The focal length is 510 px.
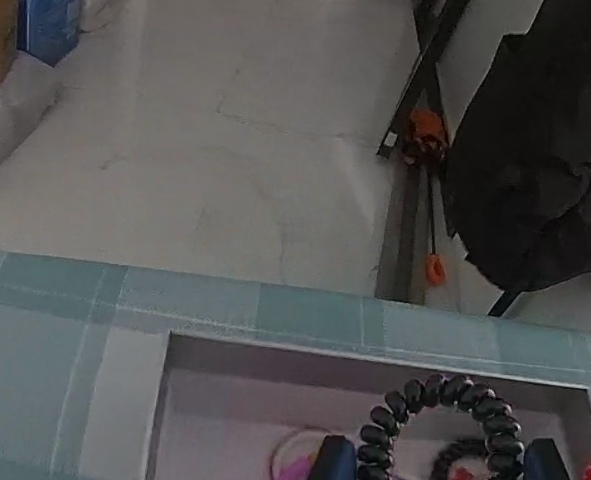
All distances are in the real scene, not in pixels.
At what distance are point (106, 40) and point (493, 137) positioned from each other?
3.755 feet

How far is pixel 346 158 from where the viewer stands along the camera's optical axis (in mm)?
1095

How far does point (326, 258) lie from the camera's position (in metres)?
0.877

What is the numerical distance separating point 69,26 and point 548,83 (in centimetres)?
114.2

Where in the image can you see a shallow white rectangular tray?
(370,357)

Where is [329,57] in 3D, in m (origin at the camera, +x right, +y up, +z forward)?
(0.074, 0.539, 1.444)

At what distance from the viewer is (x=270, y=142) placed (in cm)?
107.5

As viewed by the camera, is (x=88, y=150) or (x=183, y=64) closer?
(x=88, y=150)

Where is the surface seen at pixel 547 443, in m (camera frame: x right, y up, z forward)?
(0.053, -0.044, 0.094)

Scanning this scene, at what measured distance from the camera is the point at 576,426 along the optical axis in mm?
188

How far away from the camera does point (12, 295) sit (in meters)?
0.232

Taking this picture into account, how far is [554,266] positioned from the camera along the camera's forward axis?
452 mm

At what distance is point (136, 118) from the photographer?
104.3cm

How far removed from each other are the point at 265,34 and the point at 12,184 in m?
0.896

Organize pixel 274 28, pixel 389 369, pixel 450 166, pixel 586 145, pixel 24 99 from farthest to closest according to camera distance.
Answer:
pixel 274 28 → pixel 24 99 → pixel 450 166 → pixel 586 145 → pixel 389 369

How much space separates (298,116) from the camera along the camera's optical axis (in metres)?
1.175

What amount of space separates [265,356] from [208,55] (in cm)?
126.2

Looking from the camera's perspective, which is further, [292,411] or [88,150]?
[88,150]
